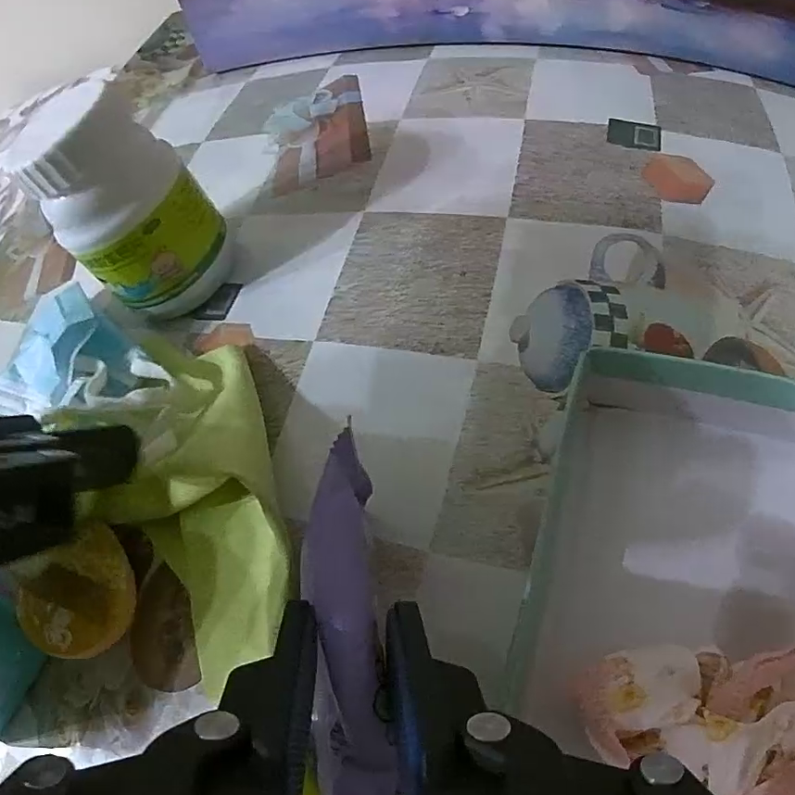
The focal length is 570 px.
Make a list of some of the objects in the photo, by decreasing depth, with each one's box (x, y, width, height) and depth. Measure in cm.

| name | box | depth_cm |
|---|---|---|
| light green cloth | [78, 338, 212, 362] | 18.1 |
| round orange object | [14, 522, 122, 137] | 18.1 |
| white pill bottle | [8, 69, 225, 250] | 17.4 |

